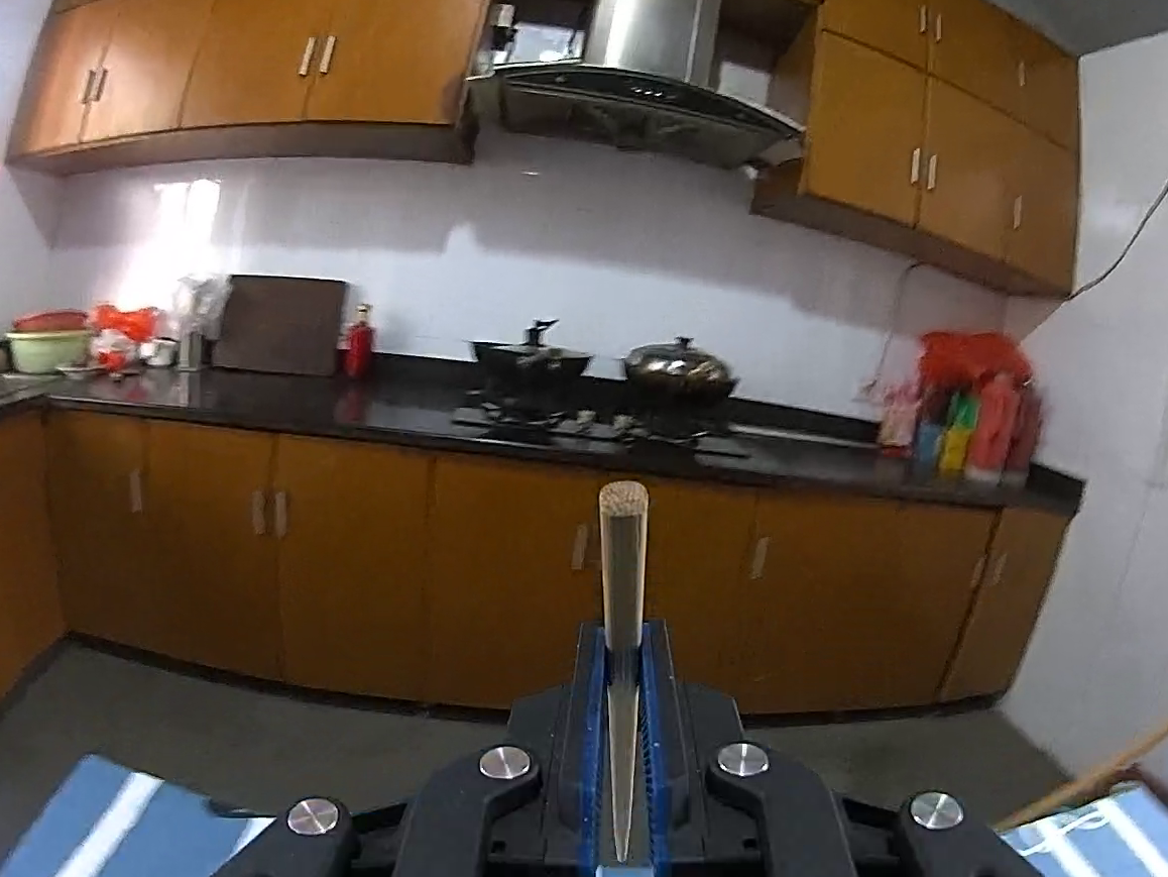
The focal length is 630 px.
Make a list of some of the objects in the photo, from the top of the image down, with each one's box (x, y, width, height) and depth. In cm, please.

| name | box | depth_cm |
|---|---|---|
| dark cutting board | [212, 275, 134, 101] | 162.6 |
| red bottle | [343, 304, 31, 75] | 167.5 |
| red plastic bag | [91, 304, 69, 39] | 148.9 |
| steel pot | [472, 320, 120, 79] | 145.4 |
| red plastic bag | [918, 331, 115, 58] | 190.2 |
| steel pot | [622, 337, 116, 74] | 155.1 |
| red bottle | [965, 372, 56, 112] | 171.8 |
| red bottle | [1003, 385, 41, 101] | 179.3 |
| gas stove | [452, 395, 297, 64] | 149.4 |
| yellow bottle | [938, 424, 35, 52] | 188.8 |

